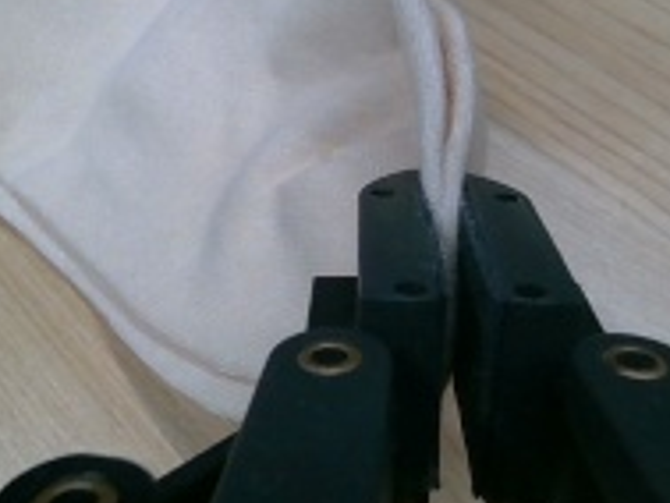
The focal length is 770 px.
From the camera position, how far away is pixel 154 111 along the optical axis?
0.152 meters

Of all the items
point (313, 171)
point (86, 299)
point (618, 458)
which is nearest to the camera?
point (618, 458)

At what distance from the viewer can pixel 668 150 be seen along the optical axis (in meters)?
0.142

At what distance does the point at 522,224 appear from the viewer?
0.282 feet

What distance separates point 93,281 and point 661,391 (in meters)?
0.106

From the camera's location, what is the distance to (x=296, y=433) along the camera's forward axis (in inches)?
2.37

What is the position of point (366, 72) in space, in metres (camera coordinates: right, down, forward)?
(0.005, -0.028, 0.118)

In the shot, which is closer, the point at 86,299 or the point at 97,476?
the point at 97,476

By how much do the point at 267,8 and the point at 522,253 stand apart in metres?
0.080

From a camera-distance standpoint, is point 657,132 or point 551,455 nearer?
point 551,455

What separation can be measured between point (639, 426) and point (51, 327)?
11.5 centimetres

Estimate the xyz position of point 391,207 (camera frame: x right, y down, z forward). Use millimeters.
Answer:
(7, -5, 89)

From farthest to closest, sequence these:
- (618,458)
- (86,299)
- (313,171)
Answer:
(86,299) → (313,171) → (618,458)

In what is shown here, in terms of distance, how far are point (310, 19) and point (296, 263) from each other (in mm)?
44

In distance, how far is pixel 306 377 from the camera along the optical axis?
66 millimetres

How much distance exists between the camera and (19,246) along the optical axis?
15.6cm

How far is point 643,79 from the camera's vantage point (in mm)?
152

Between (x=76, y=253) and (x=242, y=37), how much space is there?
0.167ft

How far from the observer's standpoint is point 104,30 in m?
0.169

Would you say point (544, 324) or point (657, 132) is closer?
point (544, 324)

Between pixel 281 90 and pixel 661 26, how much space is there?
0.085 m

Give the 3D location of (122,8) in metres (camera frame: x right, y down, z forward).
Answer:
(-0.046, -0.053, 0.169)

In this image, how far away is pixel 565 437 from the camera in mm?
73
